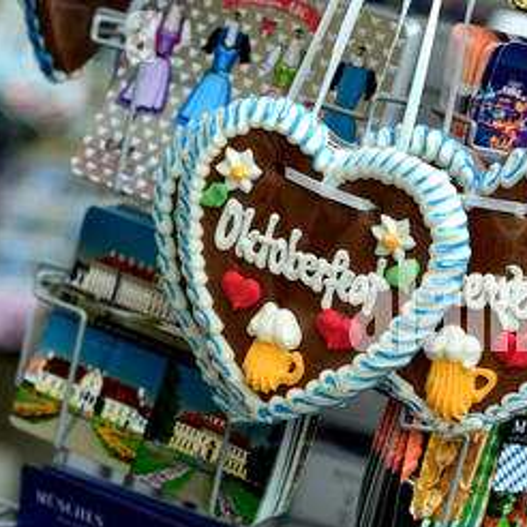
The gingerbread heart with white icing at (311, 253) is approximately 0.150 m in width.
